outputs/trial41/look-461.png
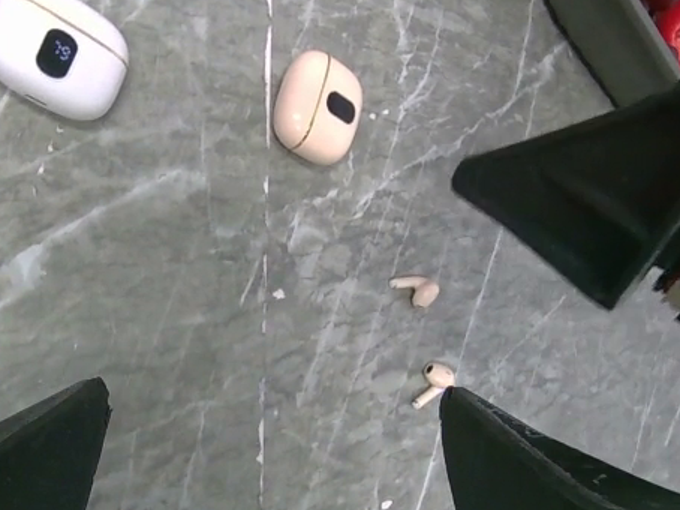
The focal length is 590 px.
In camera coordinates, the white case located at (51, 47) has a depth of 225 millimetres.
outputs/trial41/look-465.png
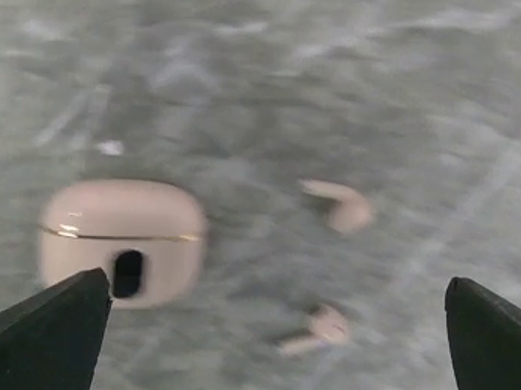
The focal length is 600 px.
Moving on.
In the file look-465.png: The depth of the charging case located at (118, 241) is 194 millimetres.
